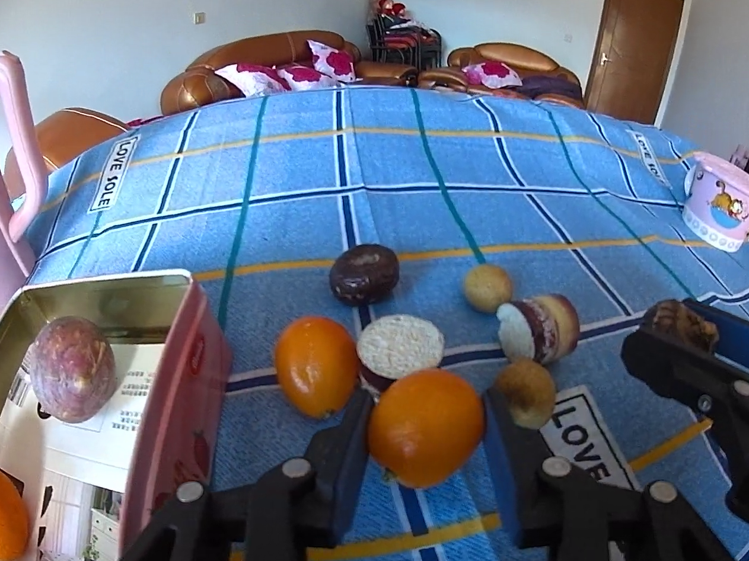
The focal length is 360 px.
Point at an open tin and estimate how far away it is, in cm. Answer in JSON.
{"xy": [171, 377], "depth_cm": 9.9}
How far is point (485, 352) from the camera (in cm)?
17.4
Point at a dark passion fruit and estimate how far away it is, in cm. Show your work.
Location: (365, 273)
Endpoints: (329, 275), (399, 275)
Span in the image = 399 − 329 = 70 px
Physical span ≈ 3.6 cm
Depth = focal length × physical span / span in the image = 360 × 3.6 / 70 = 18.5 cm
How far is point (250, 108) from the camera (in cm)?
29.0
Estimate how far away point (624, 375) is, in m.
0.17
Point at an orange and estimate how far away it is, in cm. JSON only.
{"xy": [426, 428], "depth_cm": 9.9}
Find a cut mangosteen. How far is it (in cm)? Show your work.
Location: (400, 348)
Endpoints: (360, 364), (438, 329)
Span in the image = √((438 − 360)² + (364 − 329)²) = 85 px
Physical span ≈ 3.4 cm
Depth = focal length × physical span / span in the image = 360 × 3.4 / 85 = 14.4 cm
